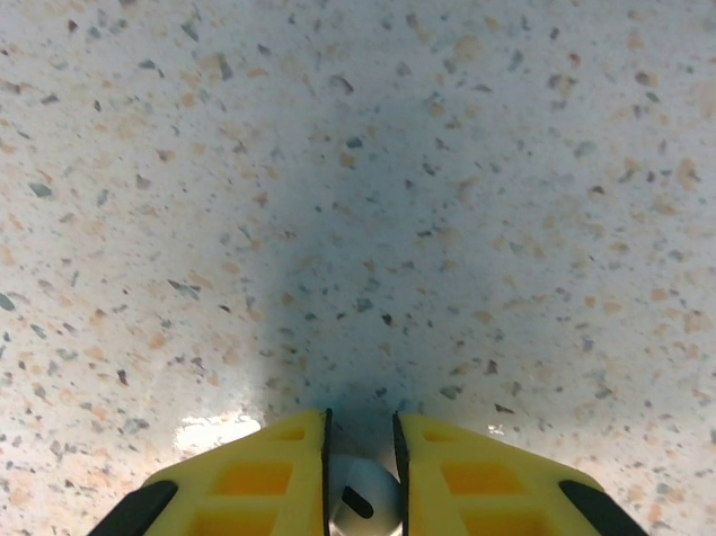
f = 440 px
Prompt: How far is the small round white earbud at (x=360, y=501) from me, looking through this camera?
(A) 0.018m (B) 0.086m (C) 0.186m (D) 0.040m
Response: (B) 0.086m

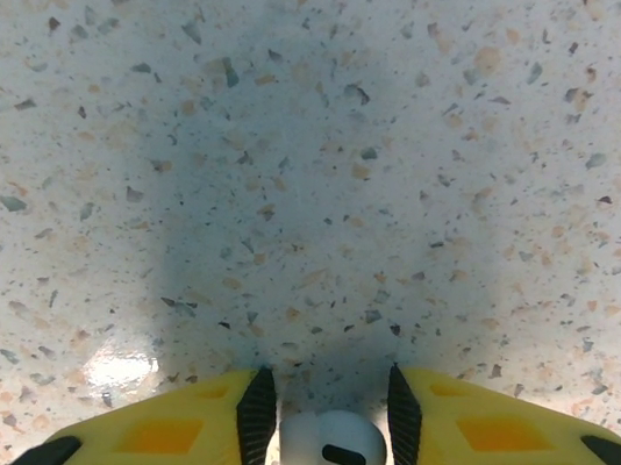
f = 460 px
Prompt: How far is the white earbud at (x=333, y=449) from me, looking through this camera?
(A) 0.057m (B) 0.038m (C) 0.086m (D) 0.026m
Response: (C) 0.086m

